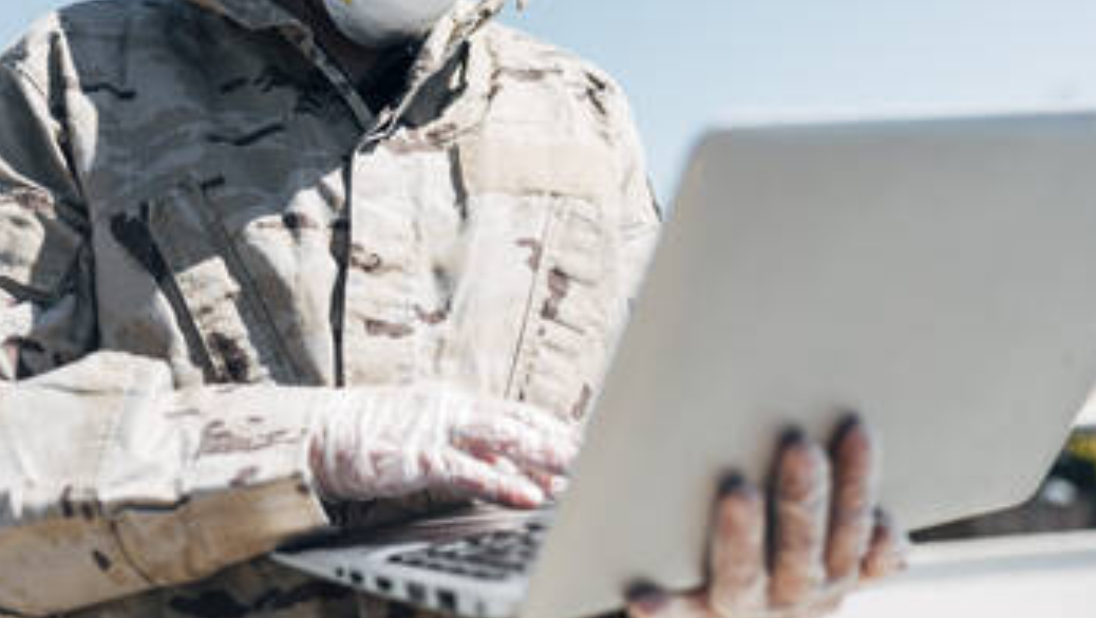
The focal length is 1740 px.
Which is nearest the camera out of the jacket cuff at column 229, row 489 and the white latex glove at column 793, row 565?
The white latex glove
